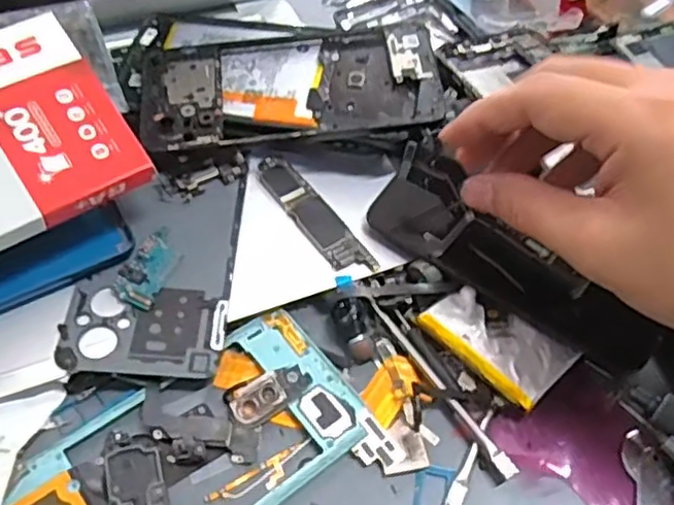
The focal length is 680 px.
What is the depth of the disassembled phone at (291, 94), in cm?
36.5
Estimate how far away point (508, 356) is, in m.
0.311
